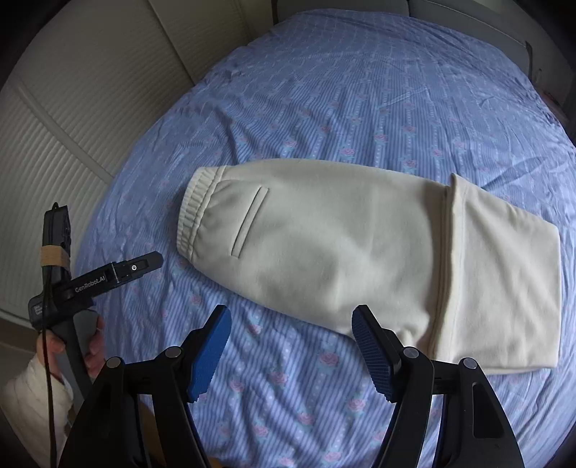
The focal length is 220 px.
camera range to the spot at (278, 91) ... 440 millimeters.
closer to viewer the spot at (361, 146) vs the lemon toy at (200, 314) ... Not found.
sensor-to-blue flowered bed sheet at (360, 90) distance ... 388 millimeters.
